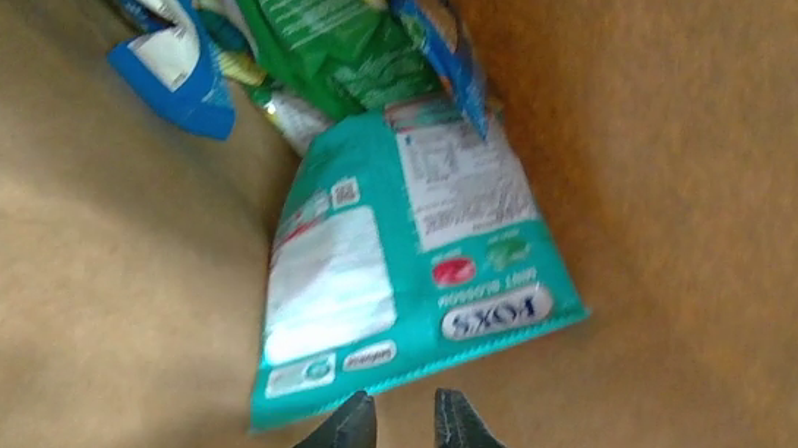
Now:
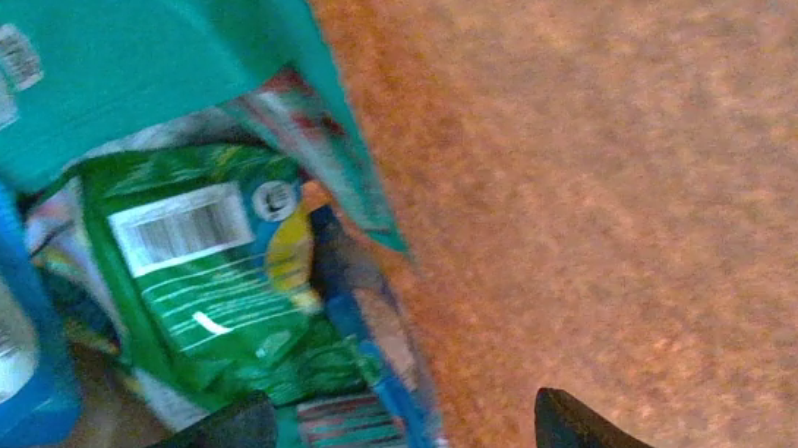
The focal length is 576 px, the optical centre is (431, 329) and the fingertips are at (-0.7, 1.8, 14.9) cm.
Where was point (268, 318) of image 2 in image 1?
[349, 18]
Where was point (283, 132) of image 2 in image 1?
out of view
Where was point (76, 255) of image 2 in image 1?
out of view
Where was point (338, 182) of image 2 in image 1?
out of view
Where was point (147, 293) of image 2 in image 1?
[264, 4]
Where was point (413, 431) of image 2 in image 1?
[458, 88]
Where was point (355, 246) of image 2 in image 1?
out of view
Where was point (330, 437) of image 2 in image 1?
[406, 120]
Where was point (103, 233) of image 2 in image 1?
out of view
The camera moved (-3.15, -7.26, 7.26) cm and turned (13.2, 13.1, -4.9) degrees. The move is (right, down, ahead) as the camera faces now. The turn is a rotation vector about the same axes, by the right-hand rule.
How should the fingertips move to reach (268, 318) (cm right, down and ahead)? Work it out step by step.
In image 1: (349, 18)
Lens distortion: small
Corrected for the turn = (349, 18) rotated by (-13.2, -13.1, 4.9) degrees = (243, 151)
Shift in y = 151 - 318 = -167 px
Pixels from centre = 151 - 329 = -178 px
Depth = (focal length * move down - pixels from centre * move ahead) / shift = (576 * (-7.26) - (-178) * 7.26) / (-167) = (-4181.76 - (-1292.28)) / (-167) = -2889.48 / (-167) = 17.3 cm
Right of the camera = (x - centre x) * depth / focal length = (268 - 431) * 17.3 / 576 = -4.9 cm
Down from the camera = (y - centre y) * depth / focal length = (318 - 329) * 17.3 / 576 = -0.3 cm
Offset = (right, down, depth) - fingertips = (-4.9, -0.3, 17.3) - (-0.7, 1.8, 14.9) = (-4.2, -2.1, 2.4) cm
Between the fingers? no
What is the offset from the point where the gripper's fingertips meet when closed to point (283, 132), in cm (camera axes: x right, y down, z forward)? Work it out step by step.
In image 1: out of view, so can't triangulate
Estimated depth: about 14.1 cm
Right of the camera = (x - centre x) * depth / focal length = (283 - 431) * 14.1 / 576 = -3.6 cm
Down from the camera = (y - centre y) * depth / focal length = (132 - 329) * 14.1 / 576 = -4.8 cm
Offset = (right, down, depth) - fingertips = (-3.6, -4.8, 14.1) - (-0.7, 1.8, 14.9) = (-2.9, -6.6, -0.8) cm
Between the fingers? no
